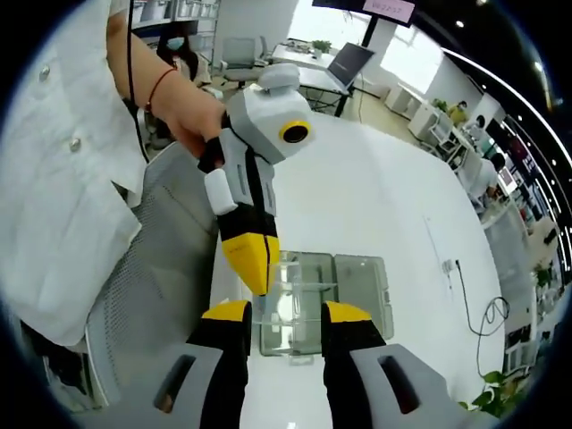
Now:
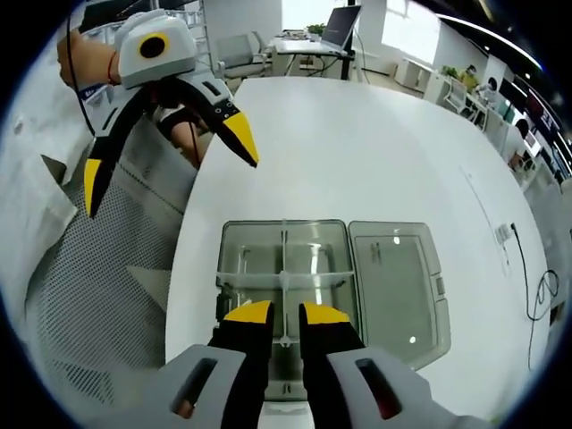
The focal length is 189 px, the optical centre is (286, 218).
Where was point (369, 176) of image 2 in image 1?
[349, 219]
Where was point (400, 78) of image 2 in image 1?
[390, 102]
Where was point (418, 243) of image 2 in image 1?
[375, 269]
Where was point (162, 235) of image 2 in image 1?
[199, 248]
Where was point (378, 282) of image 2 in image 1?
[348, 290]
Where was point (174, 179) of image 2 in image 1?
[208, 203]
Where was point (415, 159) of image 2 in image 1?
[385, 205]
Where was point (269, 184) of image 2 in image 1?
[281, 219]
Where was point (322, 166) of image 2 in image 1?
[317, 208]
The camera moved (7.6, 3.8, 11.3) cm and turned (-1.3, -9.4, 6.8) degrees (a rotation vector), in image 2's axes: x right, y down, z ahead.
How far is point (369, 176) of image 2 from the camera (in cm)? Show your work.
Same point in image 1: (349, 219)
Lens distortion: too large to triangulate
Estimated depth ≈ 27.4 cm
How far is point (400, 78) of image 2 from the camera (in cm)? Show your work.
Same point in image 1: (390, 102)
Lens distortion: too large to triangulate
Estimated depth ≈ 280.9 cm
